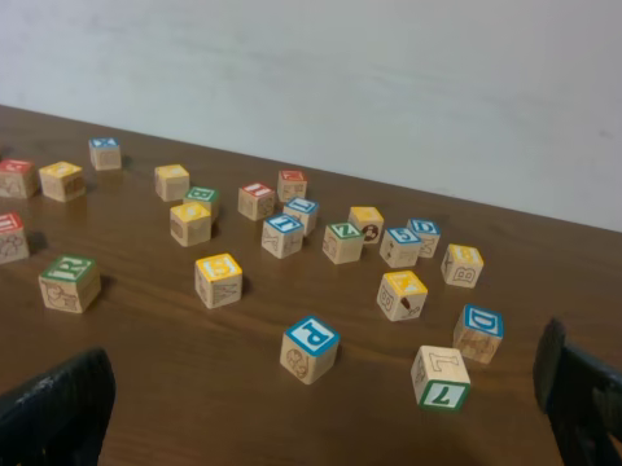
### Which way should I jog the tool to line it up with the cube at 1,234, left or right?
Left.

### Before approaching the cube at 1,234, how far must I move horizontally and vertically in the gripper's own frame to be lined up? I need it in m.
0.263 m left; 0.073 m down.

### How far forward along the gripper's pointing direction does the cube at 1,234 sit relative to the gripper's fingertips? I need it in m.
Approx. 0.235 m.

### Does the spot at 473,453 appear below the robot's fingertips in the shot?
Yes.

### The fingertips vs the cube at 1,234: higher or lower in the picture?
Lower.

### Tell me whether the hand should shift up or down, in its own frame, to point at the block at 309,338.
Down.

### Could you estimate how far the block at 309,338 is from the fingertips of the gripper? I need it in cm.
Approx. 20.5 cm.

